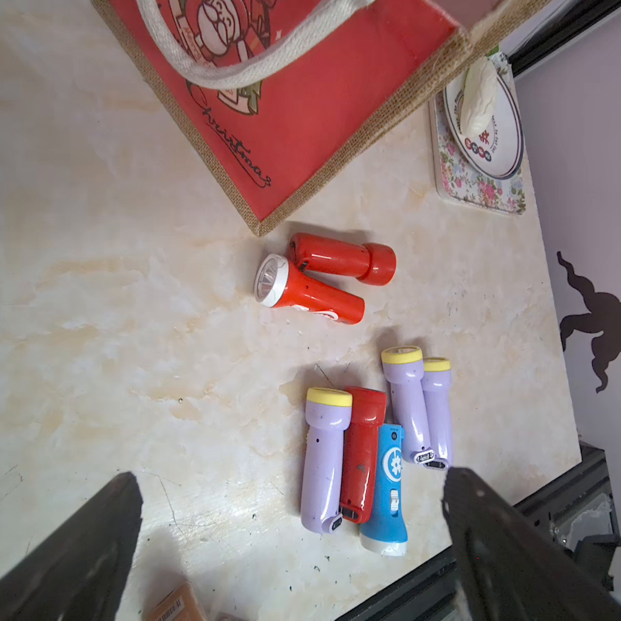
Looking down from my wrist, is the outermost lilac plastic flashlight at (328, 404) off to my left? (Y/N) N
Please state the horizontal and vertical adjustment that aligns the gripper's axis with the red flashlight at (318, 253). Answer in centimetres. right 2.9 centimetres and down 3.5 centimetres
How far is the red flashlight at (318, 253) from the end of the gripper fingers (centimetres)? 28.0 centimetres
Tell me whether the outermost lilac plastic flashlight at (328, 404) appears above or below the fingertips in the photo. above
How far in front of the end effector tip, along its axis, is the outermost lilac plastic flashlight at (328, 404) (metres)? 0.191 metres
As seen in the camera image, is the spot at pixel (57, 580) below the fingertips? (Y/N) Y
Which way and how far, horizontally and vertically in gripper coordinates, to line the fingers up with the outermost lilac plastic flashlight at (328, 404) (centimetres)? right 3.7 centimetres and down 14.8 centimetres
